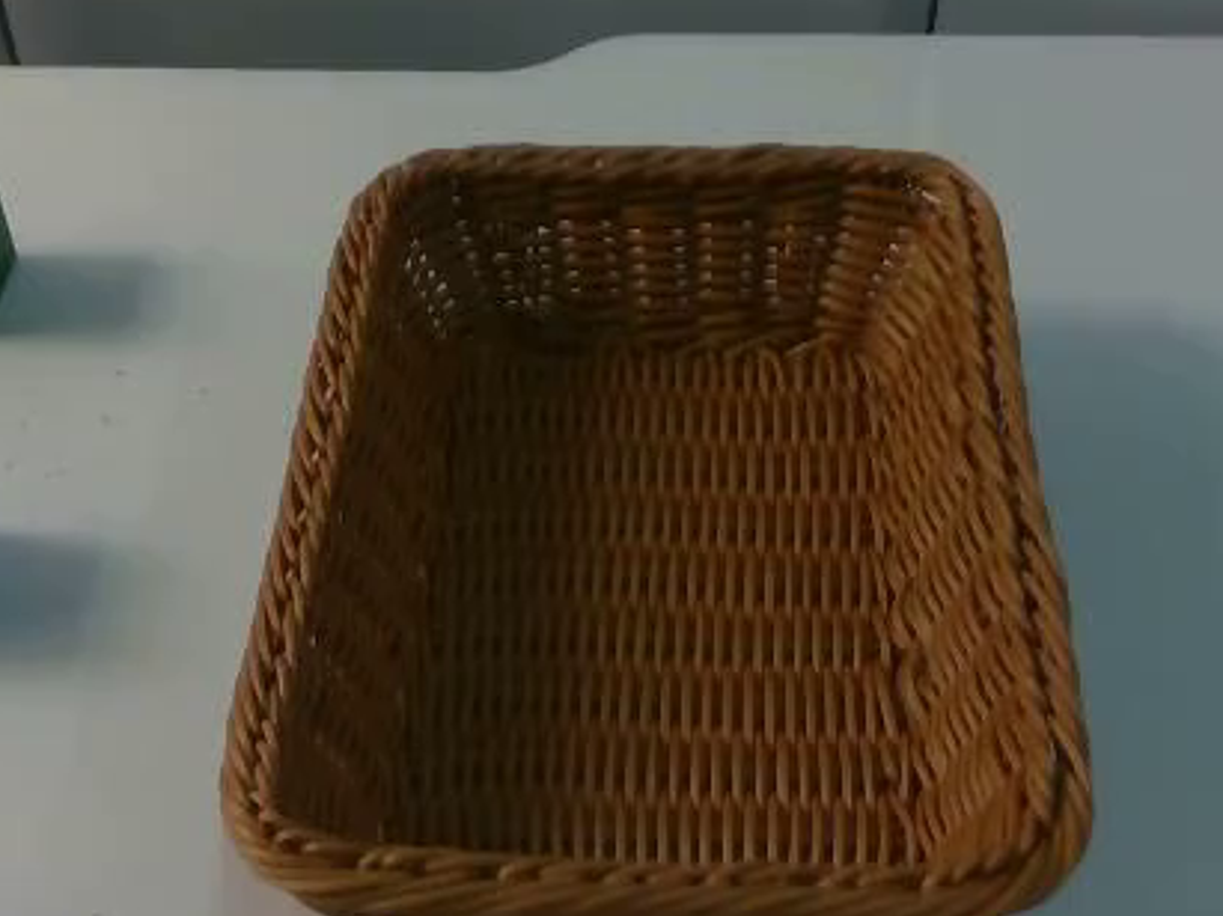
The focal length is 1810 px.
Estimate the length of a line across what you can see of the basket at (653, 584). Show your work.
True size ≈ 19.7 cm
Edge pixels: (266, 563), (1057, 563)
Apparent size = 1057 - 266 = 791 px
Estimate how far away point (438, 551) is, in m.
0.55
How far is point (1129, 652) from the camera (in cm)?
51.6
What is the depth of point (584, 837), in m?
0.48
